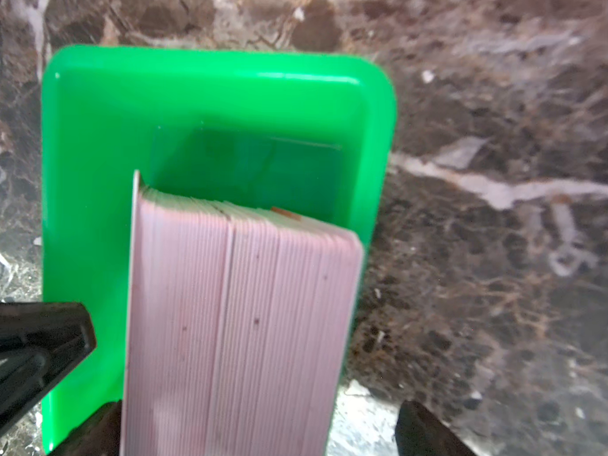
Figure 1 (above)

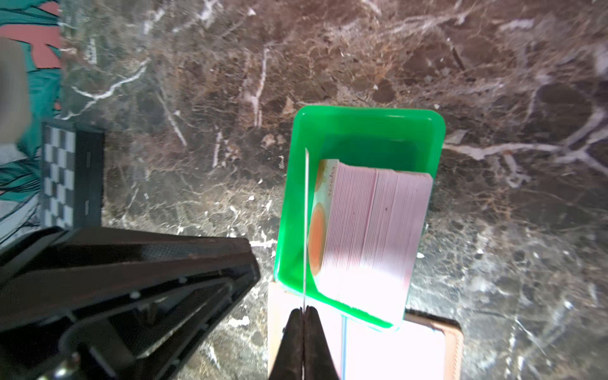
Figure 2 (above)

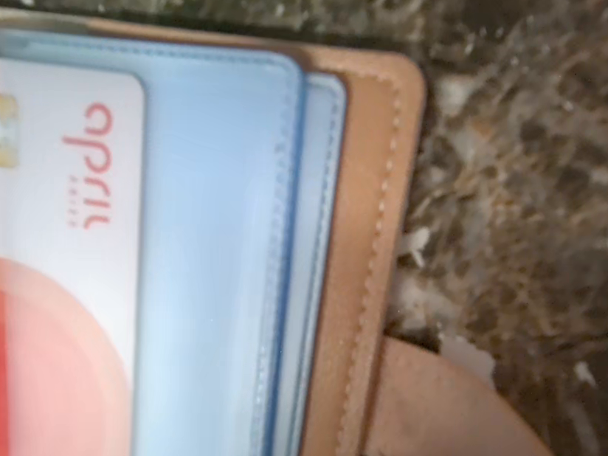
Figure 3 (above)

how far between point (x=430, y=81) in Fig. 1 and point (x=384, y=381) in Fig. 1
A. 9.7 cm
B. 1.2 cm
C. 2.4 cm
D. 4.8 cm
A. 9.7 cm
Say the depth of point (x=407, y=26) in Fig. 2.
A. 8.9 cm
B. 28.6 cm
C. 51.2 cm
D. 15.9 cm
D. 15.9 cm
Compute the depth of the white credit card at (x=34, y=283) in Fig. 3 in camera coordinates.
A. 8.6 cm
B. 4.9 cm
A. 8.6 cm
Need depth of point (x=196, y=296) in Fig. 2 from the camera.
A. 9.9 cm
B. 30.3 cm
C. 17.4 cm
A. 9.9 cm
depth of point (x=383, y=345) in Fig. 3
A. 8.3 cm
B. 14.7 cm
A. 8.3 cm
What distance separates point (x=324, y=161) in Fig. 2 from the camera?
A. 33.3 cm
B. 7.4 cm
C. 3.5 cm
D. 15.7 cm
D. 15.7 cm
